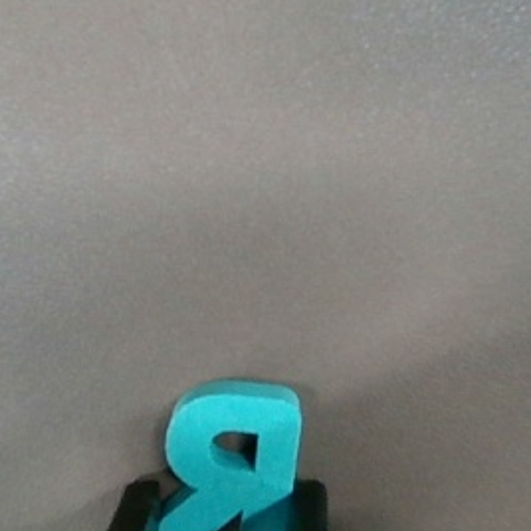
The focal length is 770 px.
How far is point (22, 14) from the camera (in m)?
0.138
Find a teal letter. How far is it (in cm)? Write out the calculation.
Pixel: (226, 472)
Endpoints: (223, 528), (239, 381)
Apparent size = √((239 − 223)² + (528 − 381)²) = 148 px
True size ≈ 2.8 cm
Distance = focal length × true size / apparent size = 770 × 2.8 / 148 = 14.6 cm
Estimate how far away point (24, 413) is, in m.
0.152
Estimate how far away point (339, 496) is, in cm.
15.4
